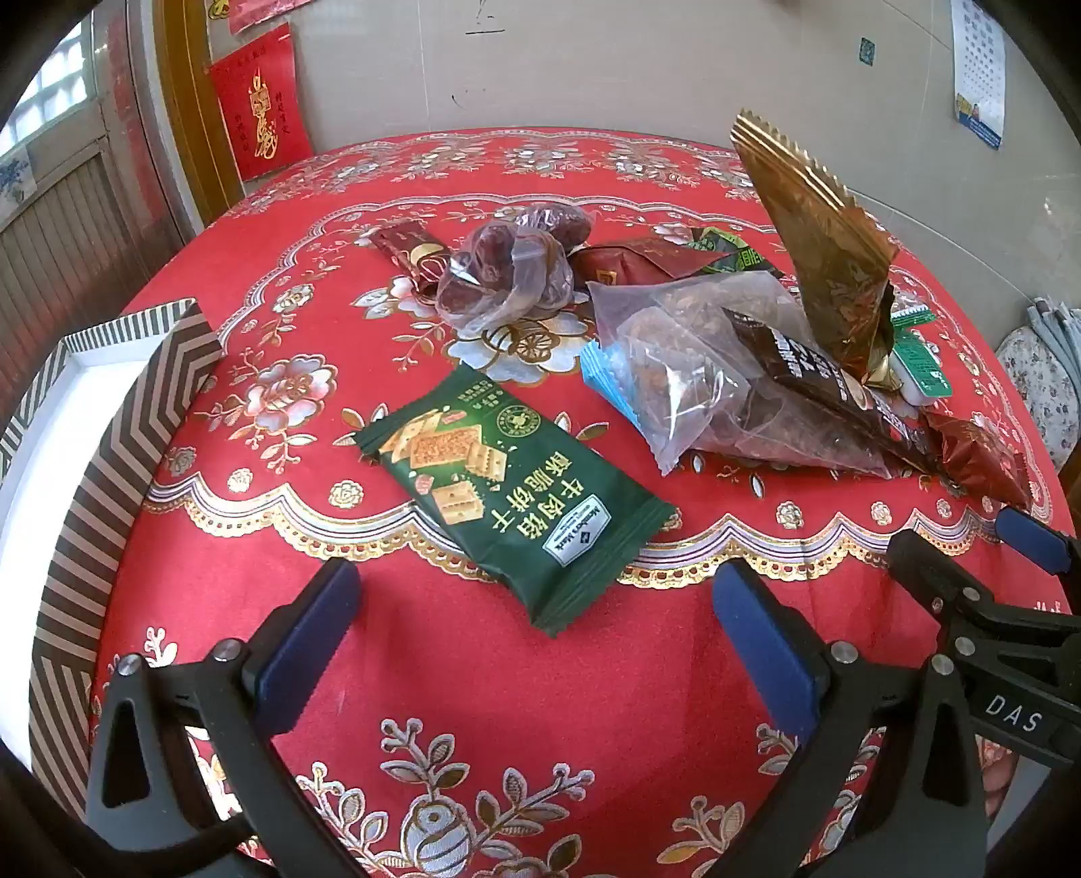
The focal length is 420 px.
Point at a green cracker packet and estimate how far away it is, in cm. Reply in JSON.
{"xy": [538, 510], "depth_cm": 11.4}
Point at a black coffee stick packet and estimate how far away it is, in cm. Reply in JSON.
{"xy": [797, 367], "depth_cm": 9.6}
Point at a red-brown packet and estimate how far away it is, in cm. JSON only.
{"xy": [407, 242], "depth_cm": 20.7}
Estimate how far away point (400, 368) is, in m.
0.162
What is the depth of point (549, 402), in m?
0.151
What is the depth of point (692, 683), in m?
0.094
